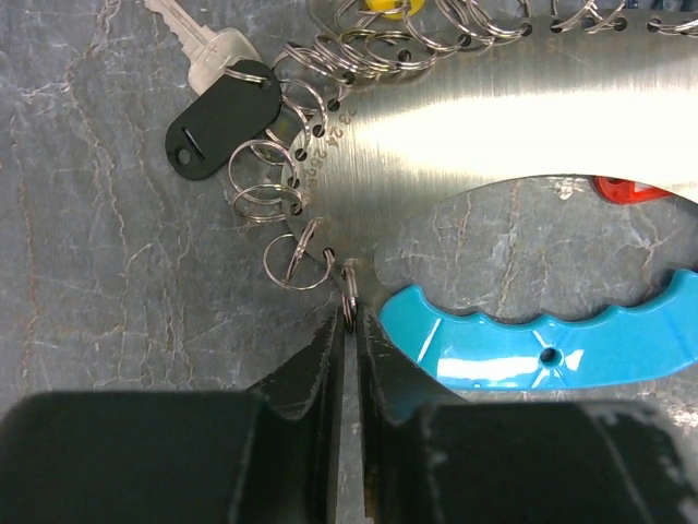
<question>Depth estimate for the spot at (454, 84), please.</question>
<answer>That's 13.7 centimetres.</answer>
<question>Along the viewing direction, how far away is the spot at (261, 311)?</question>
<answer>Close to 15.4 centimetres.</answer>
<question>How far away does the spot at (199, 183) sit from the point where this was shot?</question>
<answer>The spot at (199, 183) sits about 14.9 centimetres away.</answer>
